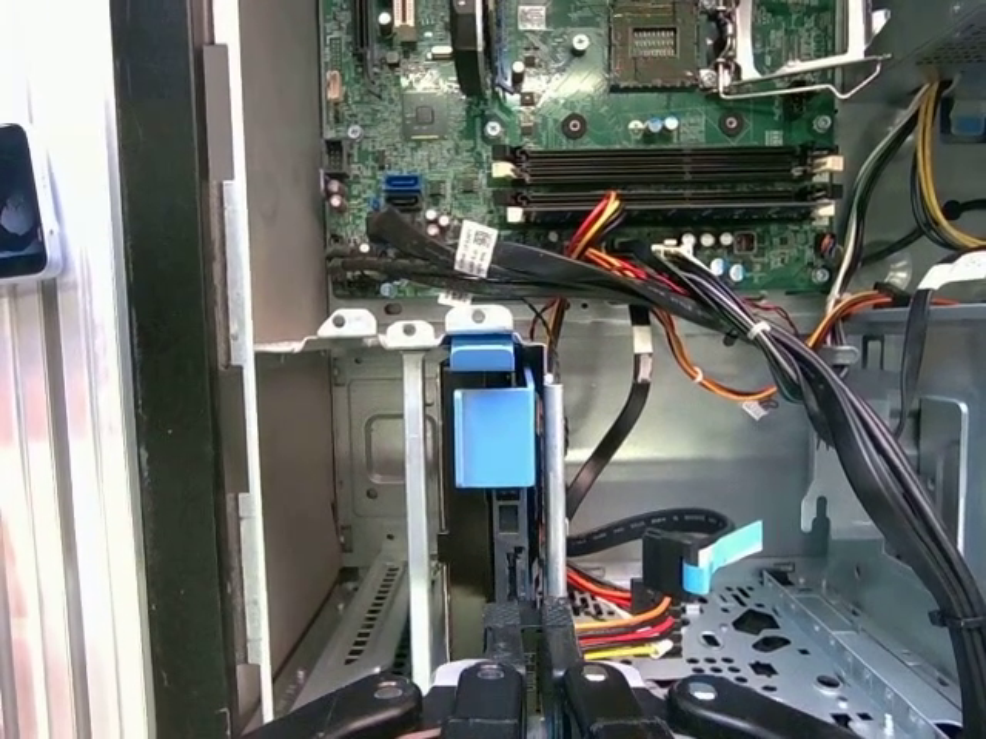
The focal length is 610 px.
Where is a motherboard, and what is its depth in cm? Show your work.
Location: (498, 114)
Edges: (325, 146), (832, 146)
Apparent span = 832 - 325 = 507 px
Real span ≈ 23.9 cm
Depth = focal length · real span / apparent span = 610 · 23.9 / 507 = 28.8 cm
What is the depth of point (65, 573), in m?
0.329
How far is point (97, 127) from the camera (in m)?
0.309
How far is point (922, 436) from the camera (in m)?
0.246
